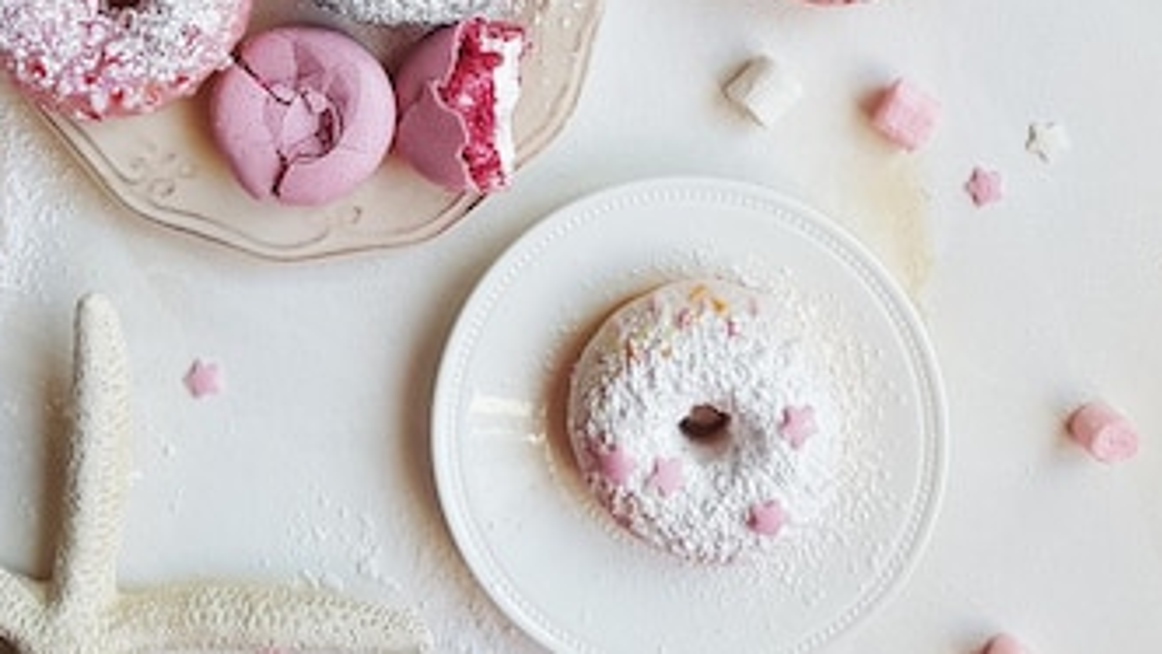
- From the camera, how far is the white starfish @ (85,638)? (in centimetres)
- 81.4 cm
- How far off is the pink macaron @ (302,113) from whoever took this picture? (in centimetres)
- 79.5 cm
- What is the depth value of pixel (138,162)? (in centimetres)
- 80.5 cm
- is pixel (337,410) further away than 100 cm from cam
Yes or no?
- no
